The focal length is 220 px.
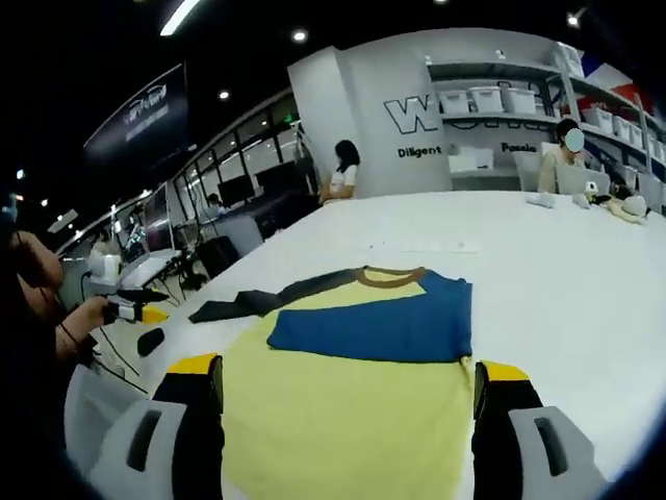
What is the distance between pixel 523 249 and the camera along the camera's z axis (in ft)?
1.23

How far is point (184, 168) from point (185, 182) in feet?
1.47

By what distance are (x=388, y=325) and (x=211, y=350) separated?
1.042 ft

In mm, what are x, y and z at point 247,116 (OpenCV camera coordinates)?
(-1739, -2581, 3015)

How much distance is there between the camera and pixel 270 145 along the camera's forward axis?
3.40 m

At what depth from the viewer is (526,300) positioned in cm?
25.6

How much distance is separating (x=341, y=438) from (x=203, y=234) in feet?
10.24

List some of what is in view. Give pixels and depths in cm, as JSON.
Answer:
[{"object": "dark sleeve", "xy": [245, 302], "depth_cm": 42.4}]

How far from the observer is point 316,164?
99.30 inches

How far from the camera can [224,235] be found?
235.7cm

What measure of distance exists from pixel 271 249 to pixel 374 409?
0.65 m

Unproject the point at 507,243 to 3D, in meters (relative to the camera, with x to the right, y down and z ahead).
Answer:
(0.382, -0.042, 0.414)

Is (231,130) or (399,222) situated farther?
(231,130)

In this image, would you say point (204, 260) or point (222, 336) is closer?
point (222, 336)

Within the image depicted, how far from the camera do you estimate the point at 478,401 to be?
7.1 centimetres

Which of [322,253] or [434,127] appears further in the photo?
[434,127]

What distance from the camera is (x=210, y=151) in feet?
12.95

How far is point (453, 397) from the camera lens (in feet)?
0.59
